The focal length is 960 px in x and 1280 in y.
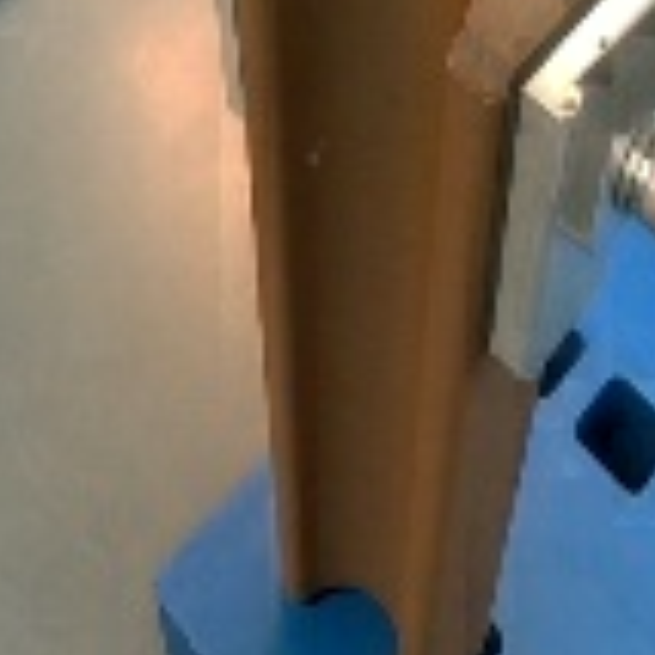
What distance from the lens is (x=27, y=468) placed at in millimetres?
313

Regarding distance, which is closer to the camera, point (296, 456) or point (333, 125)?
point (333, 125)

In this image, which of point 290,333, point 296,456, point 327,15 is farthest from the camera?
point 296,456

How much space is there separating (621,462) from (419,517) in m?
0.16

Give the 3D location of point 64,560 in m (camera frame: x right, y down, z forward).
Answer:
(-0.082, 0.055, 0.298)

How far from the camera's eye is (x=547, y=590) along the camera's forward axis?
9.57 inches

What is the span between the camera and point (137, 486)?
1.018 feet

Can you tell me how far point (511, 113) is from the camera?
10.4cm

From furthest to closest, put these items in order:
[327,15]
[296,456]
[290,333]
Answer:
[296,456] > [290,333] > [327,15]

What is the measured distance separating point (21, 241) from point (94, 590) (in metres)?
0.11

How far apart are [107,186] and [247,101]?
9.44 inches

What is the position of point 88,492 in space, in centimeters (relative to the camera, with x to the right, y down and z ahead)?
(-7.7, 4.0, 30.9)

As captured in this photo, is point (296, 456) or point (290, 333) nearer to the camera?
point (290, 333)

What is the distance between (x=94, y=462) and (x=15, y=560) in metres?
0.03

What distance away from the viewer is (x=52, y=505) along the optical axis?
1.008ft

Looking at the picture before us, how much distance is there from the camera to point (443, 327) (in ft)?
0.42

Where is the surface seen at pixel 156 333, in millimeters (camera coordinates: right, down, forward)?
(-60, 2, 338)

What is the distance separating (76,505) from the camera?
0.31m

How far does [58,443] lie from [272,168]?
195mm

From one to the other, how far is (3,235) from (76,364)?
0.05 metres

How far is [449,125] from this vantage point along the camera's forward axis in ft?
0.36

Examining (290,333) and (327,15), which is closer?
(327,15)

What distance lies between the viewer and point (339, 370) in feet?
0.57
